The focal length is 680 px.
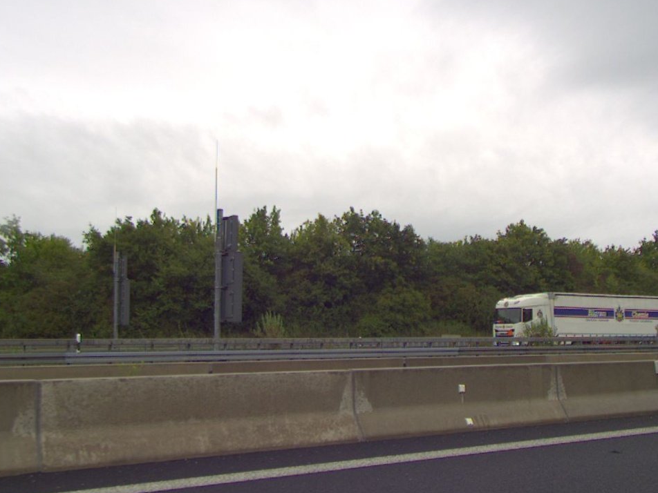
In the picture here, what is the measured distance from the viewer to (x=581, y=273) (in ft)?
250

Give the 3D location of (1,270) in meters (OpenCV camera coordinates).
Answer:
(-27.26, 1.88, 56.04)

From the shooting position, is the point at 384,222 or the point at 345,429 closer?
the point at 345,429

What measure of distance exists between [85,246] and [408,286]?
102ft

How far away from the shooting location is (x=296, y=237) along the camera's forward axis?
221 feet

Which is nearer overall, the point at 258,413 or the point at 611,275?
the point at 258,413

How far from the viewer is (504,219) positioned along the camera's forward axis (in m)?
76.9

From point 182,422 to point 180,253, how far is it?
174 feet

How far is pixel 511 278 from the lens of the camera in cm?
7163

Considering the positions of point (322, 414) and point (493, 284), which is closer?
point (322, 414)

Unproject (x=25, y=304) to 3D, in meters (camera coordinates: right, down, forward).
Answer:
(-24.54, 4.47, 54.31)

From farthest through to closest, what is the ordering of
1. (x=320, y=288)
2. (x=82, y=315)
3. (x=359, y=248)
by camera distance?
1. (x=359, y=248)
2. (x=320, y=288)
3. (x=82, y=315)

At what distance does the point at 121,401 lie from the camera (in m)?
6.64

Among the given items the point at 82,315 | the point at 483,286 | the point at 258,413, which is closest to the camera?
the point at 258,413

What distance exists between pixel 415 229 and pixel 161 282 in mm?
26928

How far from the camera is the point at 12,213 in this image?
193 ft

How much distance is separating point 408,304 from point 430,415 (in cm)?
5691

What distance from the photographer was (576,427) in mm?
8567

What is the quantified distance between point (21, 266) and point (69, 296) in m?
5.51

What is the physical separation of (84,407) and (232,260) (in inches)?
723

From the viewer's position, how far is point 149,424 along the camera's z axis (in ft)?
21.9

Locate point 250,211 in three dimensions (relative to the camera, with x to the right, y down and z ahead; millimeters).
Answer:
(-7489, -3159, 64903)

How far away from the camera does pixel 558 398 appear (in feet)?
31.9
